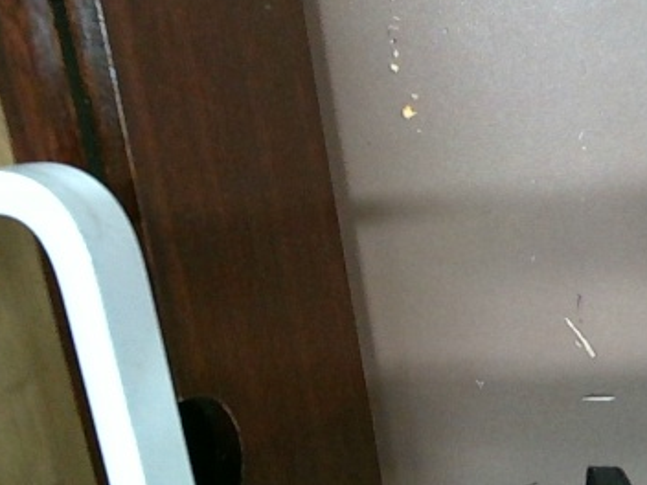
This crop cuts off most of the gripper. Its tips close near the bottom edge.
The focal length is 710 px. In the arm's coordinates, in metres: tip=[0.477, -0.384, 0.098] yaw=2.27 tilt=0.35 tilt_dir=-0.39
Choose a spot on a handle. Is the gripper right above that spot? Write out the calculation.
Handle: at (107, 353)
Spot straight below the gripper: (482, 313)
Error right in the image ~ -0.024 m
Error up in the image ~ 0.053 m (as if seen from straight overhead; perspective puts the point's pixel below the landing spot)
Image right, in the arm's axes = (cos(yaw), sin(yaw)) = (cos(2.27), sin(2.27)) = (-0.644, 0.765)
Image up, in the arm's axes = (-sin(yaw), cos(yaw)) = (-0.765, -0.644)
Move = error right * image right + error up * image up = -0.024 * (-0.644, 0.765) + 0.053 * (-0.765, -0.644) = (-0.025, -0.052) m
New position = tip + move = (0.477, -0.384) + (-0.025, -0.052) = (0.452, -0.436) m
Length of the move = sqrt((-0.025)**2 + (-0.052)**2) = 0.058 m
Lined up (within 0.02 m)? 0.058 >= 0.02, so no
